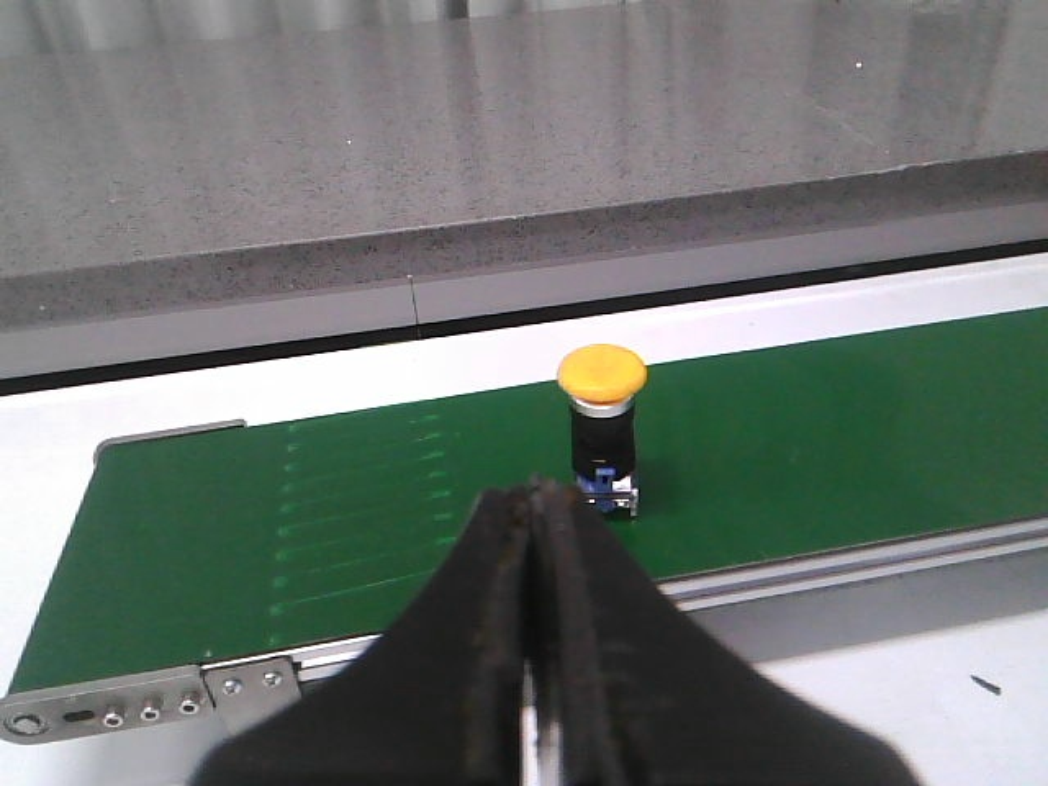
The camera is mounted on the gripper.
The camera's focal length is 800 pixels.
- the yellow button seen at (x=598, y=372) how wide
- Around 35mm across.
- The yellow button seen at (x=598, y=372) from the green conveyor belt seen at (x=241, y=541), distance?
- roughly 184mm
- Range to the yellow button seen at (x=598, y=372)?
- I'd say 329mm.
